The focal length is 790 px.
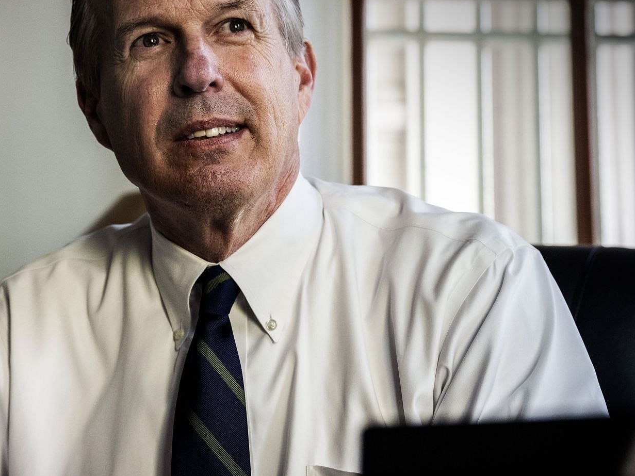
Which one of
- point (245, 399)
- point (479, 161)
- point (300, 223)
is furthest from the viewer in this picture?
point (479, 161)

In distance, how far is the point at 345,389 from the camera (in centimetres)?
108

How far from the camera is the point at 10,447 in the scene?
111 centimetres

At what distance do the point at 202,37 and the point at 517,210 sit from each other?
2427 mm

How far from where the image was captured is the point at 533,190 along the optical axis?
3.40 meters

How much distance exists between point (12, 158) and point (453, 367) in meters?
2.19

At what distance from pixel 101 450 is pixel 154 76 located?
21.8 inches

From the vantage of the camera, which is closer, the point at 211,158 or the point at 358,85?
the point at 211,158

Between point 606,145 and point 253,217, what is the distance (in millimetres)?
2649

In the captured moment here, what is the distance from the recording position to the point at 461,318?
41.7 inches

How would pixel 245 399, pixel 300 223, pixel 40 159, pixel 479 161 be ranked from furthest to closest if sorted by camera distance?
1. pixel 479 161
2. pixel 40 159
3. pixel 300 223
4. pixel 245 399

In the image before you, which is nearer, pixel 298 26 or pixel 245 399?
pixel 245 399

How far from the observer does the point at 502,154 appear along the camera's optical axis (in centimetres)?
341

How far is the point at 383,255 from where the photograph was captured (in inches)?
47.8

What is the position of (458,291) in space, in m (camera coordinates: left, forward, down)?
(-0.19, 1.10, 0.07)

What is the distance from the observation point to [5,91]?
2765 mm

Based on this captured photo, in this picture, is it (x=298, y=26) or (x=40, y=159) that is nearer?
(x=298, y=26)

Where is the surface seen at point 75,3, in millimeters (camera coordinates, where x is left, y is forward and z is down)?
(434, 1385, -420)

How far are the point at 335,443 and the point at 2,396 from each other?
1.62ft

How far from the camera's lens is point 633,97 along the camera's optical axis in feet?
11.4

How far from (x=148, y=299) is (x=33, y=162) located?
5.86 ft

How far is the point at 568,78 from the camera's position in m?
3.42

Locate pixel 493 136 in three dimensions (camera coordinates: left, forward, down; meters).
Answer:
(-0.75, 3.41, -0.43)
